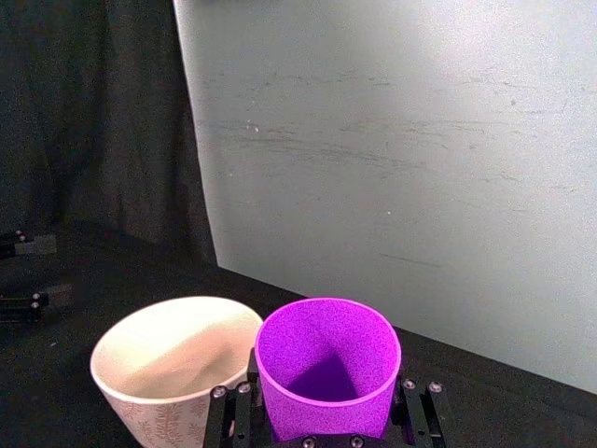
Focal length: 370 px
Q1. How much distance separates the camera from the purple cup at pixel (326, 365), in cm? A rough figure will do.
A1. About 16 cm.

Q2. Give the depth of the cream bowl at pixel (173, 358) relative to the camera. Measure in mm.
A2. About 346 mm.

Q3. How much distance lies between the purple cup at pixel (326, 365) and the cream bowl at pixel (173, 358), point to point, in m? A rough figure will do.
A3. About 0.24 m.

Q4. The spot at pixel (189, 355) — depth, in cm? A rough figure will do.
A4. About 35 cm.

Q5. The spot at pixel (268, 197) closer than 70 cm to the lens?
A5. Nope.

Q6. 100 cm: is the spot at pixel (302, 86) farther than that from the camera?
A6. Nope.

